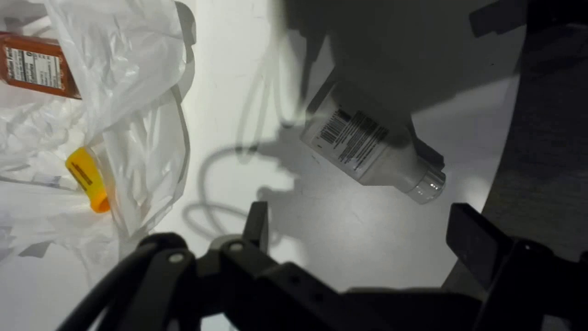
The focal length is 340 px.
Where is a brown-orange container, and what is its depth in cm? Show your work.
Position in the image: (34, 69)
Opposite edges: (36, 91), (43, 38)
Size in pixels = sqrt((43 - 36)^2 + (91 - 38)^2) = 53 px
Real size ≈ 4.6 cm
Depth = focal length * real size / size in pixels = 340 * 4.6 / 53 = 29.5 cm
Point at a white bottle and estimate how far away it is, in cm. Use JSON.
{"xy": [354, 137], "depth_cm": 24.2}
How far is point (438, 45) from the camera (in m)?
0.257
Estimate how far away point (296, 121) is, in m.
0.301
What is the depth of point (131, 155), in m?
0.299
